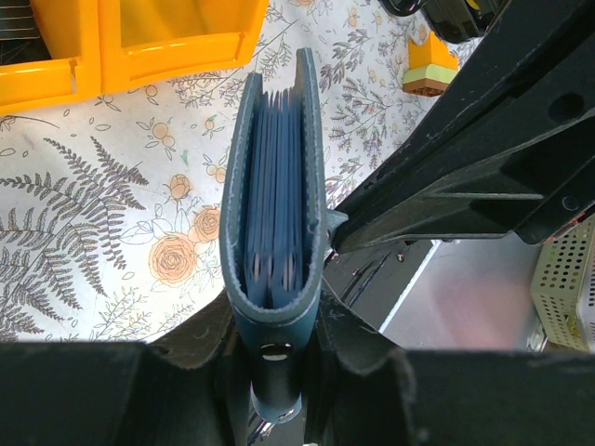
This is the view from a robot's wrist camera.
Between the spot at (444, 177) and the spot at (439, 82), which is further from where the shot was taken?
The spot at (439, 82)
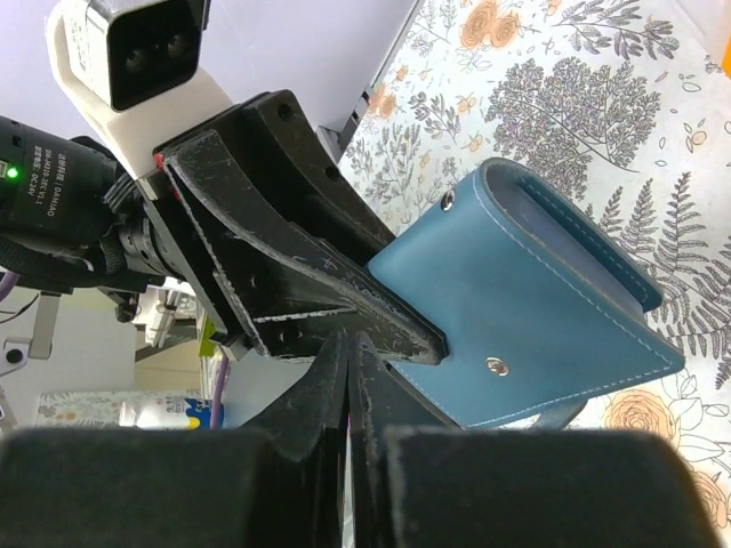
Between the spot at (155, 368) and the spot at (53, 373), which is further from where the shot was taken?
The spot at (155, 368)
